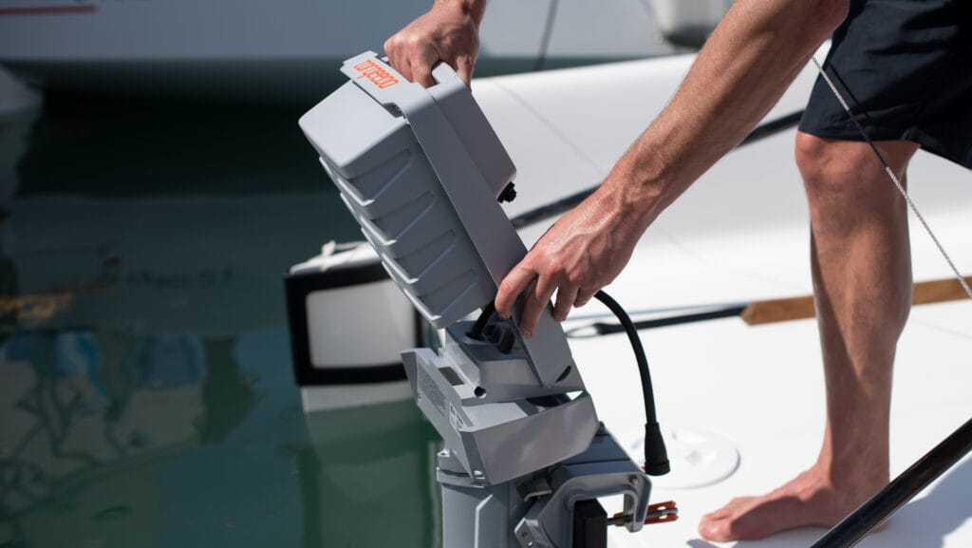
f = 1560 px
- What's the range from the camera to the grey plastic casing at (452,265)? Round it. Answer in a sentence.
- The estimated depth of the grey plastic casing at (452,265) from the camera is 176 cm.
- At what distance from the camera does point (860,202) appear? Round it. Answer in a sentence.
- Seen from the camera, point (860,202) lies at a depth of 202 cm.
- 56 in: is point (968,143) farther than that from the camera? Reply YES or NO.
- YES
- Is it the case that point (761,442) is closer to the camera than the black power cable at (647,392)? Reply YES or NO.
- NO
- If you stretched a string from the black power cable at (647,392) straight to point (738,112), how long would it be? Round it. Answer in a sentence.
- The vector from the black power cable at (647,392) to point (738,112) has a length of 38 cm.
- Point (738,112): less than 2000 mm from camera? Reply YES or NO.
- YES
